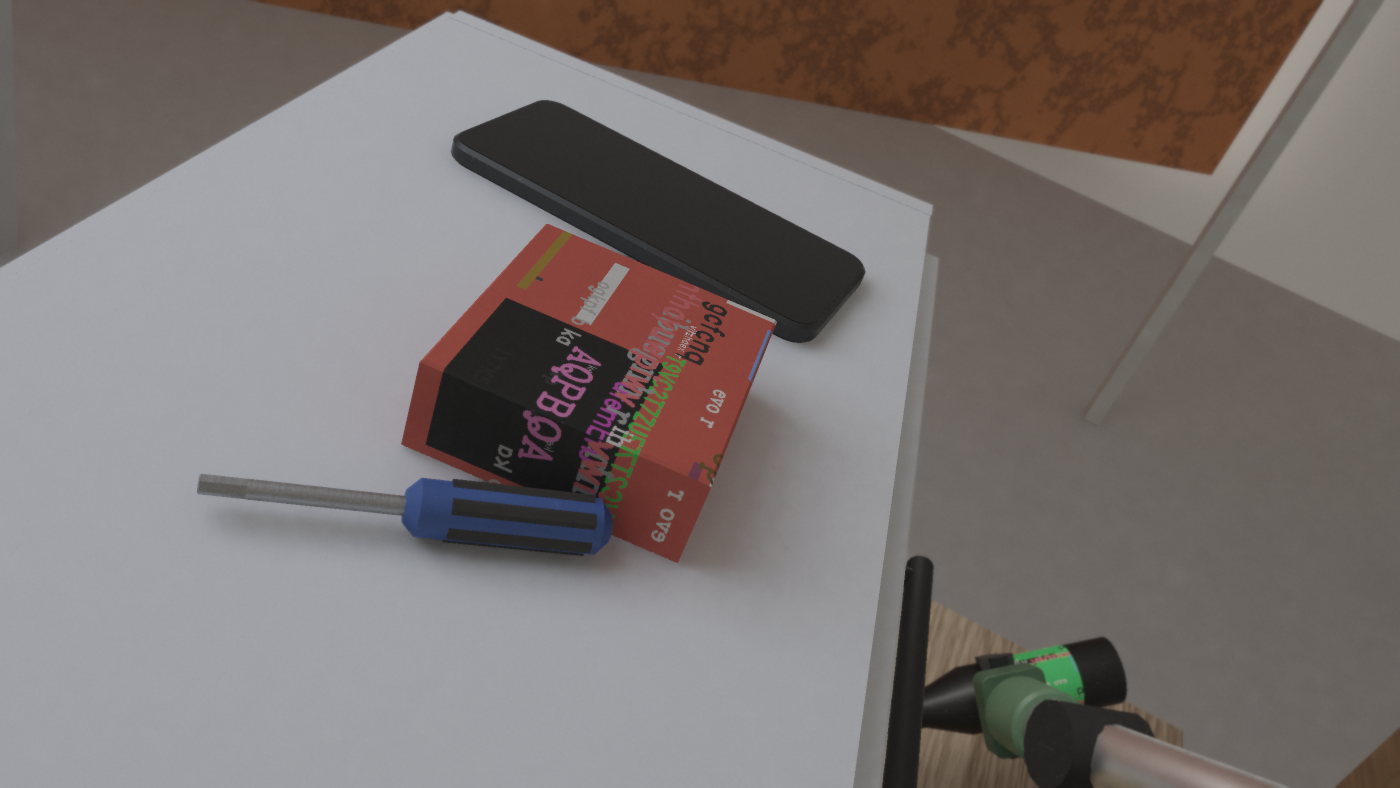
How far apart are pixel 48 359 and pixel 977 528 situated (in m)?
2.455

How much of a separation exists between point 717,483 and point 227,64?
3289mm

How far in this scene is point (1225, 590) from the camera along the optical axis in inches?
106.44

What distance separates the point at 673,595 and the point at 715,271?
0.152 metres

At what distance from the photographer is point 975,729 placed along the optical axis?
3.255ft

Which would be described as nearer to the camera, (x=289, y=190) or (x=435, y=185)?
(x=289, y=190)

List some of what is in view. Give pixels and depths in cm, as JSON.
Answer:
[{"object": "box", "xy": [592, 385], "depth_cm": 28.8}, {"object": "phone", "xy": [663, 214], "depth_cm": 42.1}]

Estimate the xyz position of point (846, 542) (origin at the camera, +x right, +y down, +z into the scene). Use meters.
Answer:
(0.041, 0.041, 0.317)

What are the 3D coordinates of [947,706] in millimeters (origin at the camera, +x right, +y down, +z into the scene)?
(216, 273, 991)

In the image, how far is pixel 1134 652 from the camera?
2407 mm

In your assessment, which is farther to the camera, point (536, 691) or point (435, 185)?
point (435, 185)

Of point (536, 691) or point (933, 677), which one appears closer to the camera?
point (536, 691)

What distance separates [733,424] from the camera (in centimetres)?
29.5

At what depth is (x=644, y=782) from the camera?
23.4 cm

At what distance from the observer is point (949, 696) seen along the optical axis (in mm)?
993

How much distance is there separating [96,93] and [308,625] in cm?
306.8

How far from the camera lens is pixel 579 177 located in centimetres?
42.3

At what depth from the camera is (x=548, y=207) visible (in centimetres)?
40.9
